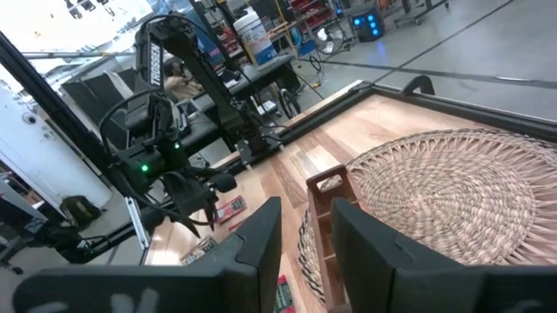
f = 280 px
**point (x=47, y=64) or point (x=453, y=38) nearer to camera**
Point (x=453, y=38).

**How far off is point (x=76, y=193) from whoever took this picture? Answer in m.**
3.72 metres.

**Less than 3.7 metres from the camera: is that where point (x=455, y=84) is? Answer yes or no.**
Yes.

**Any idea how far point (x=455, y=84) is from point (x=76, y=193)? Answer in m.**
4.53 metres.

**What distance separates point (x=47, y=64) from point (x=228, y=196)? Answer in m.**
4.46 metres.

